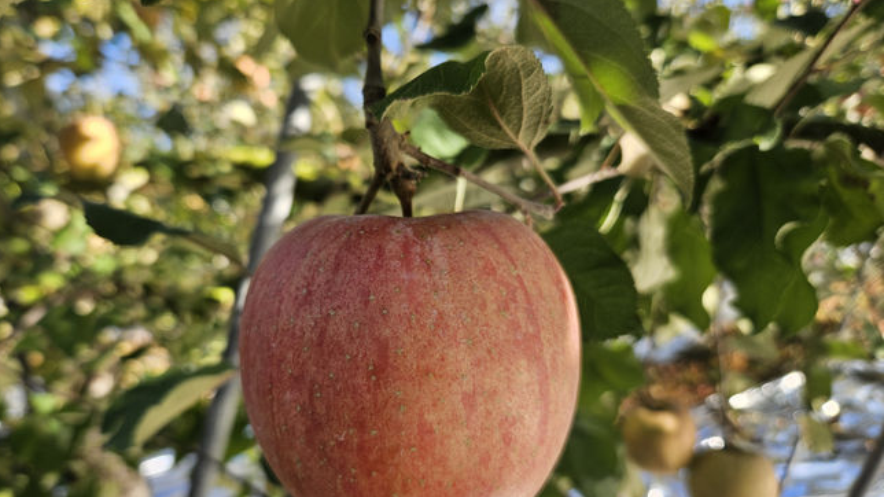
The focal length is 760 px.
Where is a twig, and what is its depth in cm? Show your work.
Location: (478, 181)
Endpoints: (401, 146), (553, 216)
Size in the image = sqrt((553 - 401)**2 + (216 - 146)**2) = 167 px
Physical size ~ 4.5 cm
Depth = focal length * physical size / size in the image = 760 * 4.5 / 167 = 20.5 cm
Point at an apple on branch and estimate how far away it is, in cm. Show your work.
Location: (411, 371)
Endpoints: (257, 272), (553, 464)
Size in the image = sqrt((553 - 257)**2 + (464 - 272)**2) = 353 px
Physical size ~ 9.2 cm
Depth = focal length * physical size / size in the image = 760 * 9.2 / 353 = 19.8 cm
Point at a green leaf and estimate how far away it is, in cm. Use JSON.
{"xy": [604, 61], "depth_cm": 21.2}
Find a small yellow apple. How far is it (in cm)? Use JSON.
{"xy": [733, 489], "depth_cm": 58.6}
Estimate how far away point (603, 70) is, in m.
0.212
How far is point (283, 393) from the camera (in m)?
0.199
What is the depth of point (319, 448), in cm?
19.7
